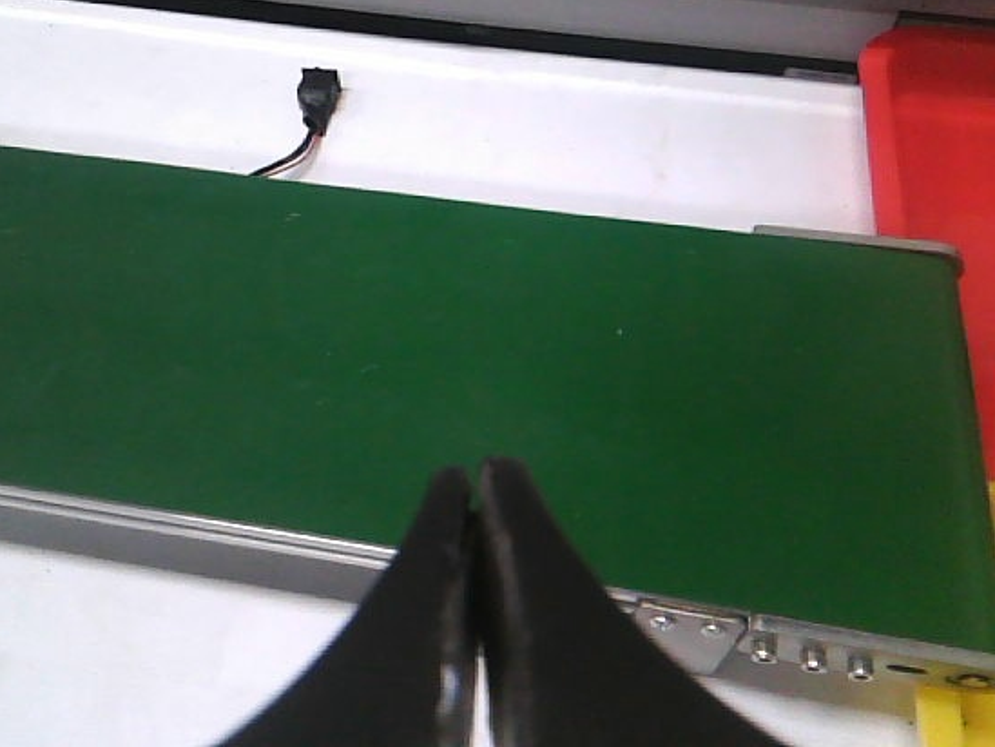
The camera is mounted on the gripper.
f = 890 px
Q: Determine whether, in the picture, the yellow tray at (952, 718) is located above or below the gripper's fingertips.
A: Below
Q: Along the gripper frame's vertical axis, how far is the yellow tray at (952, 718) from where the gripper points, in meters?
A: 0.160 m down
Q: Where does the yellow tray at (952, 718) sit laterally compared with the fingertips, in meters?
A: 0.152 m right
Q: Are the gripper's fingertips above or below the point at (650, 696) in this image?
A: Above
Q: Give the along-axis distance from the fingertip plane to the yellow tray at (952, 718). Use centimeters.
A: Around 12.7 cm
